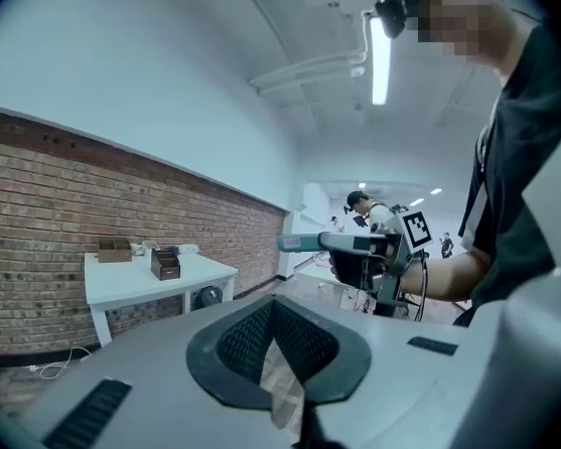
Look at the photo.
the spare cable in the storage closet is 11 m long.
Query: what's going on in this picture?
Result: a fisheye view past a dark gripper shows a bright room where a person in dark clothes holds a handheld device with a black and white square marker, with another person in a cap further back.
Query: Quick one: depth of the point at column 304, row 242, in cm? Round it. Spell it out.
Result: twenty-four centimetres
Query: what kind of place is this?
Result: it's a big indoor room with a brick and white wall and white tables.
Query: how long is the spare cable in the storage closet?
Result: 11 m
